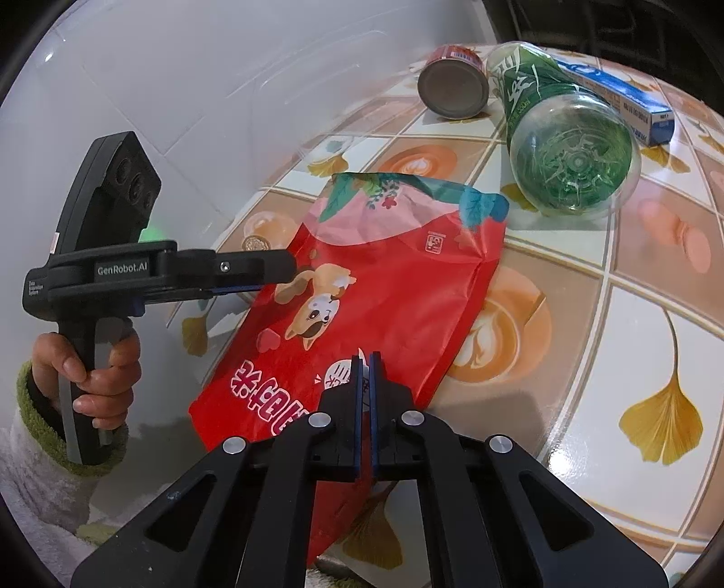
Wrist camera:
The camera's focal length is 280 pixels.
<question>Please tell me the depth of the spot at pixel <560, 368> as seen from the camera. No need to be exact.</question>
<answer>0.10 meters</answer>
<question>How much distance lies between the spot at pixel <571, 170> and the spot at pixel <294, 320>, point to point? No need to be exact.</question>
<answer>0.17 meters</answer>
<question>Guess how far the spot at pixel <287, 461> is from the lens. No need to be exact.</question>
<answer>0.06 meters</answer>
<question>Distance of the spot at pixel <461, 312> relative to the spot at pixel <287, 461>? No need to be exact.</question>
<answer>0.09 meters</answer>
<question>Relative to the spot at pixel <561, 421>, how far back does the spot at pixel <294, 320> sit? No need to be exact.</question>
<answer>0.07 meters</answer>
<question>In this photo, does the spot at pixel <461, 312> lie less than 0.071 meters from the point the shot was taken from?</question>
<answer>Nope</answer>
<question>So how far away from us is the spot at pixel <571, 170> in this picture? No need to be exact.</question>
<answer>0.10 meters</answer>
